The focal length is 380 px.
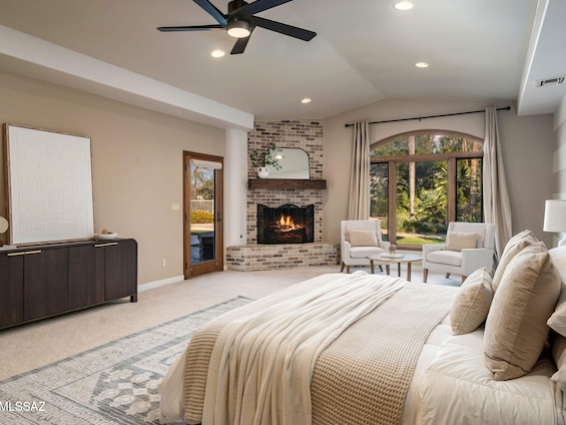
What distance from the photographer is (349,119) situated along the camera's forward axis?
7.77 meters

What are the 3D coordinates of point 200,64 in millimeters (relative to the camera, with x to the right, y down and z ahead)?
(-1023, -1838, 4763)

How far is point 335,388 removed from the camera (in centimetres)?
161

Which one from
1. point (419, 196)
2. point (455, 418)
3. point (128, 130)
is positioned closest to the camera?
point (455, 418)

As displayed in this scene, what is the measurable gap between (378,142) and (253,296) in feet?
13.4

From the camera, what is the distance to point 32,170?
13.3ft

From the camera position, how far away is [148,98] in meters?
5.05

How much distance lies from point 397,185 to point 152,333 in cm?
541

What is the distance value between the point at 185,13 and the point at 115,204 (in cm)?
266

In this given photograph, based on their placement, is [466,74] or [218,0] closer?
[218,0]

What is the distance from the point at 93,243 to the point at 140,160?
1.53 metres

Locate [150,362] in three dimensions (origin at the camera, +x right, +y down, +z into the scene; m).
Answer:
(-1.03, 1.16, 2.97)

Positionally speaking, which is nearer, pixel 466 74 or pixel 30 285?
pixel 30 285

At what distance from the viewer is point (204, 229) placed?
22.2 feet

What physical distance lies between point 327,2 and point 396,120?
159 inches

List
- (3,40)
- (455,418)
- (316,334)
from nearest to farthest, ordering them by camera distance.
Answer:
(455,418)
(316,334)
(3,40)

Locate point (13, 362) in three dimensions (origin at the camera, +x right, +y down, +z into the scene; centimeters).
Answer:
(-210, 117, 297)

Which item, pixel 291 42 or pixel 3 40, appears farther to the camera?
pixel 291 42

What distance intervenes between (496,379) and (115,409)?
2060 mm

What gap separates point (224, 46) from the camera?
4.35 metres

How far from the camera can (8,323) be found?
3.56 metres

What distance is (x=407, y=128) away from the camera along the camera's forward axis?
7194 millimetres

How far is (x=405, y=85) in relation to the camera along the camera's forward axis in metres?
6.30
